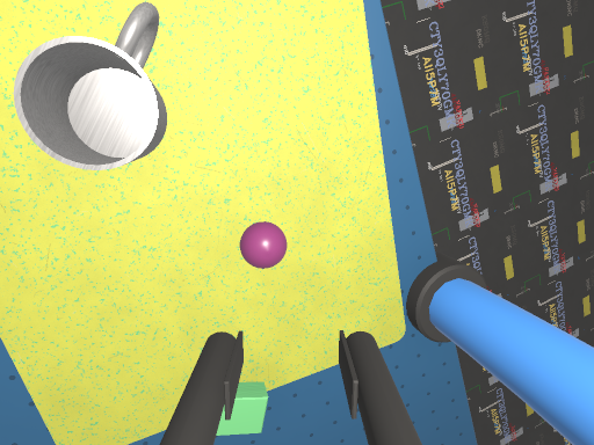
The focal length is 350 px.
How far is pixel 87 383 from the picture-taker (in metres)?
0.30

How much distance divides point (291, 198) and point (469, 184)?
3.437 feet

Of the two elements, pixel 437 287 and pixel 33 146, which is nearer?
pixel 33 146

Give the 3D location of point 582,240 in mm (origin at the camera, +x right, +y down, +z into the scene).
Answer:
(1126, 71, 1394)

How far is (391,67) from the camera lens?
317 mm

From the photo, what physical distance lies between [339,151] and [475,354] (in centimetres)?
21.3

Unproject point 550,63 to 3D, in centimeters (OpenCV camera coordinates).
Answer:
(83.4, -52.5, 116.4)

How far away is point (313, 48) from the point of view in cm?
29.4

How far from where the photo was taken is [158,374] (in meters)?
0.32

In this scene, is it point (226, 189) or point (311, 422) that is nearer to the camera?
point (226, 189)

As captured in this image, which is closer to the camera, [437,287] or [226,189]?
[226,189]

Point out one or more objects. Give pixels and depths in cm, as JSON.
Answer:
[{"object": "block", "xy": [246, 410], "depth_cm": 32.7}, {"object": "ball", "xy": [263, 245], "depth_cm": 28.0}, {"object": "mug", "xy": [93, 96], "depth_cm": 25.5}]

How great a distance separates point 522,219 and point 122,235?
4.540ft

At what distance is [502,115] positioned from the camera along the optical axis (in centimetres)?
115.8

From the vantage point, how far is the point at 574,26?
115.7 cm

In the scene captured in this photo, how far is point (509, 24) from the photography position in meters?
1.09

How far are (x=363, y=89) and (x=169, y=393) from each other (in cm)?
32.9

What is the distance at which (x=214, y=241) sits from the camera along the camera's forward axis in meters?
0.31
